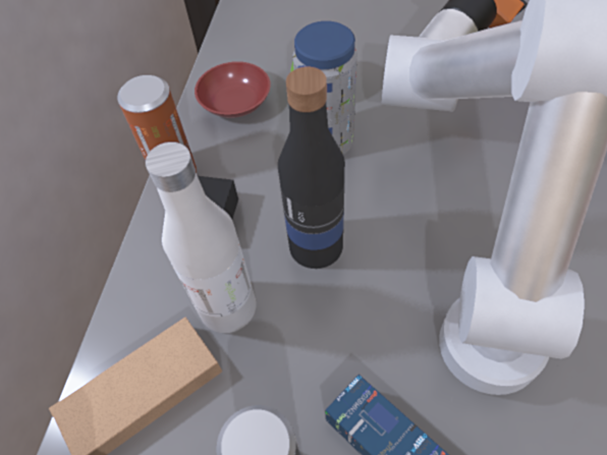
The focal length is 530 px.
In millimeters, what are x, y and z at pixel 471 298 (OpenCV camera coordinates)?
(134, 57, 420)

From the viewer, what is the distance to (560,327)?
15.49 inches

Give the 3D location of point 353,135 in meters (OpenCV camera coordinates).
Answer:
(0.062, -0.112, 0.650)

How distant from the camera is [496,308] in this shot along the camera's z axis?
0.400 metres

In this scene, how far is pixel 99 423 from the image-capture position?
0.460 metres

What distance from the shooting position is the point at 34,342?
35.97 inches

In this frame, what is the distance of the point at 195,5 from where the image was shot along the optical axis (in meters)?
1.561

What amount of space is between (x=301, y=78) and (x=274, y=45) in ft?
1.371

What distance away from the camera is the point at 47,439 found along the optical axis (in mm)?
481

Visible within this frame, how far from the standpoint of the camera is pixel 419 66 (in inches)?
20.58

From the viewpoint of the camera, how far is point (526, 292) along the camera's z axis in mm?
395

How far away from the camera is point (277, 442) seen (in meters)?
0.342

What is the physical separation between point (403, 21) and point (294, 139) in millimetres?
460

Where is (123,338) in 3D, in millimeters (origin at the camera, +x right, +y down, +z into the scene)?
(-183, 113, 533)
